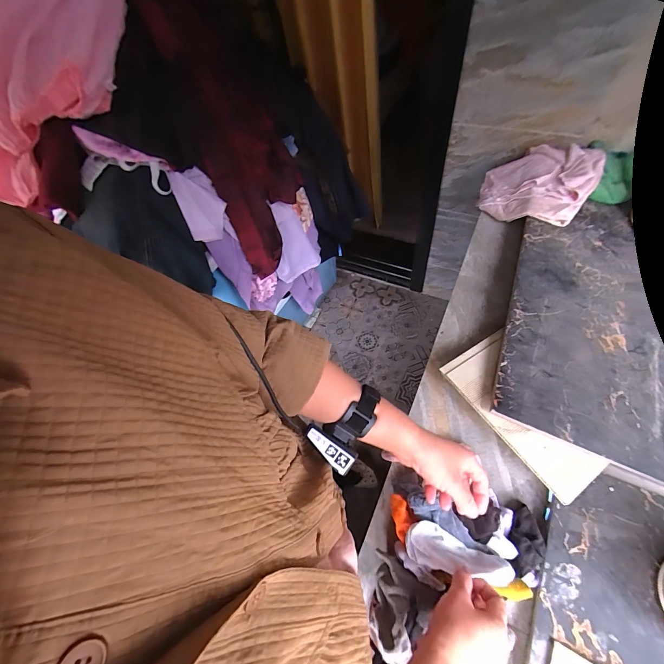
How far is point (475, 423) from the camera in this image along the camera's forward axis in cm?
56.9

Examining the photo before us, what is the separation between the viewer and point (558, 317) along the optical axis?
1.948 feet

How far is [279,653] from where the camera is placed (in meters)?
0.171

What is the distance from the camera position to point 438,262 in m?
1.380

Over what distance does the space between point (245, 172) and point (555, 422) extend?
2.642ft

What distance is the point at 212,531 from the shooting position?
0.158 metres

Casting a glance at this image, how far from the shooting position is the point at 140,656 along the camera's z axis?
0.408ft

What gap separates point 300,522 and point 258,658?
0.258 feet

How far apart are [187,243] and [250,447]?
2.176ft

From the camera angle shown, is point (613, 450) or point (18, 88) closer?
point (613, 450)

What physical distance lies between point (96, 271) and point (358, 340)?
136.0cm

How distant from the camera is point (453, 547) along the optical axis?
0.431 m

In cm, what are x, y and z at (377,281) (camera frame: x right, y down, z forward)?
(24.0, -26.5, 163.1)

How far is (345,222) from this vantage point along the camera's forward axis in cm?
114.5

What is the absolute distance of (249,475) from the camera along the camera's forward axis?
200 millimetres

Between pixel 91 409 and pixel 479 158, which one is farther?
pixel 479 158

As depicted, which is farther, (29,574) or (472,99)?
(472,99)

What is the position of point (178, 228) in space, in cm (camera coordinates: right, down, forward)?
(-35.3, -23.8, 71.0)

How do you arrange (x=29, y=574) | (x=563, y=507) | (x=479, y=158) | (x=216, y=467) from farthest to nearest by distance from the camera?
1. (x=479, y=158)
2. (x=563, y=507)
3. (x=216, y=467)
4. (x=29, y=574)

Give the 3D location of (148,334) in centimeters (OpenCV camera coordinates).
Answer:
(-10.9, 0.2, 18.4)

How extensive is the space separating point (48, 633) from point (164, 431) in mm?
77

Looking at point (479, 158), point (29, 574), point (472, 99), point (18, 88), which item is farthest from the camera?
point (479, 158)

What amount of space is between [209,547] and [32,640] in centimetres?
6.4
